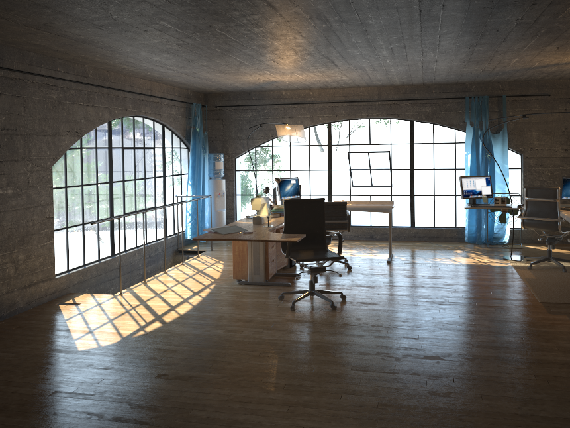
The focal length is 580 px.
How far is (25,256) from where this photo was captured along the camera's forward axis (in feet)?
18.7

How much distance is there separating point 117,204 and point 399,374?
2985 centimetres

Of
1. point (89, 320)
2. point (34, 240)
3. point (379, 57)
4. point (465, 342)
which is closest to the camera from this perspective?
point (465, 342)

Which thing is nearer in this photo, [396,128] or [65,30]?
[65,30]

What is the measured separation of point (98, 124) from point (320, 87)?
153 inches

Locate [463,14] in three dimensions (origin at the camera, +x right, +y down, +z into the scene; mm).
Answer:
(1350, -1504, 4303)

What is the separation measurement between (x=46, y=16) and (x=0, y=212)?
79.4 inches

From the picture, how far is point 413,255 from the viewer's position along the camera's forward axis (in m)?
8.31

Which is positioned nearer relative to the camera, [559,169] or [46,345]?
[46,345]

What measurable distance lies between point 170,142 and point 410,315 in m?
26.1

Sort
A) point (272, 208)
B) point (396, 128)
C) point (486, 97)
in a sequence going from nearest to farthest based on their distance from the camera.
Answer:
point (272, 208), point (486, 97), point (396, 128)

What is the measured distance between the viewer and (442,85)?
917cm

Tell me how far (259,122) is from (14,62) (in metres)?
4.99

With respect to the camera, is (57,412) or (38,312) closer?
(57,412)

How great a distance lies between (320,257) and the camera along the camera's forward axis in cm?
567

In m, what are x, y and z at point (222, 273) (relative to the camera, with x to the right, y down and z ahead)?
(-0.77, 0.73, 7.28)

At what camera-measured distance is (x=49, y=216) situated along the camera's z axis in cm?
603

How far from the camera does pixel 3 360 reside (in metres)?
4.41

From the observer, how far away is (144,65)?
21.7ft

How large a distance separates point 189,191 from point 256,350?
205 inches

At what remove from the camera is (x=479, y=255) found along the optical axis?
823 cm

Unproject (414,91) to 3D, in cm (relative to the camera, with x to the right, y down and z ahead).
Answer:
(208, -198, 929)

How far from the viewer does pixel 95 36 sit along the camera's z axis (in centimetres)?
491
